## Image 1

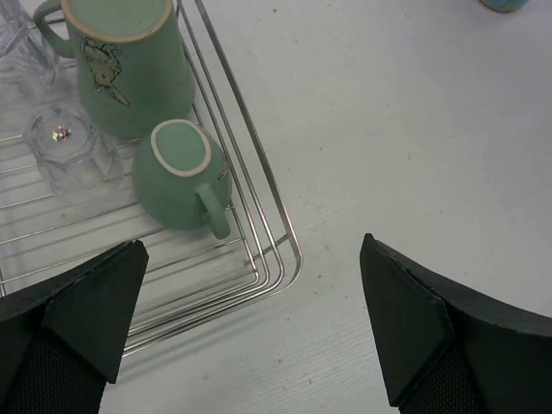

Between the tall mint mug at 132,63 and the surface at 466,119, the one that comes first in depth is the tall mint mug at 132,63.
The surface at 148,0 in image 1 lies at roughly 0.258 m from the camera.
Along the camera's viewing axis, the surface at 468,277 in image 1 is 0.390 m out.
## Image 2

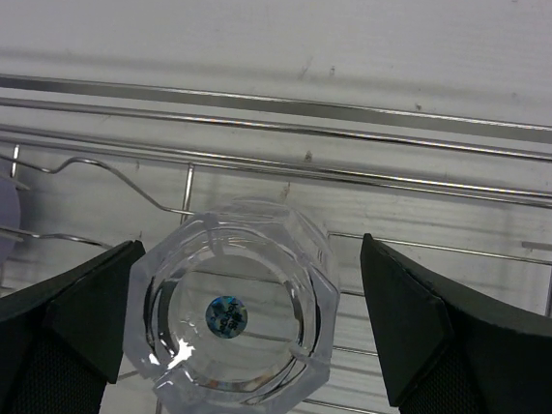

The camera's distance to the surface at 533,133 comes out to 0.210 m.
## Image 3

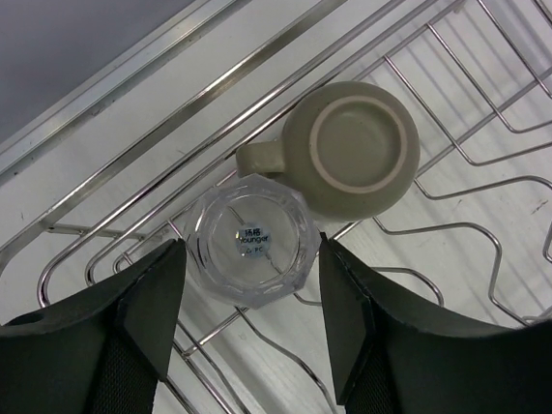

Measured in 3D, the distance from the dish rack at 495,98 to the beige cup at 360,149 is 0.140 m.
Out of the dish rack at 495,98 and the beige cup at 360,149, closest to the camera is the beige cup.
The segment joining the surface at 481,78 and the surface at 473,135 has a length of 0.036 m.
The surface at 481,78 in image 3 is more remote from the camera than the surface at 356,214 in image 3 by 0.076 m.
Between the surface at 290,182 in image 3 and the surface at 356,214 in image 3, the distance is 0.031 m.
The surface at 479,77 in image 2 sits 0.213 m from the camera.
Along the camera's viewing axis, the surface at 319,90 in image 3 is 0.162 m out.
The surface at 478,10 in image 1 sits 0.504 m from the camera.
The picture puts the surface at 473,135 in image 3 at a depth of 0.237 m.
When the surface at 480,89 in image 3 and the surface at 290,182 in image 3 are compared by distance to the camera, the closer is the surface at 290,182 in image 3.
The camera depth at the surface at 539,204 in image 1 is 0.432 m.
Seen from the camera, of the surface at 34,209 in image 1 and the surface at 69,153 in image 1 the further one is the surface at 34,209 in image 1.
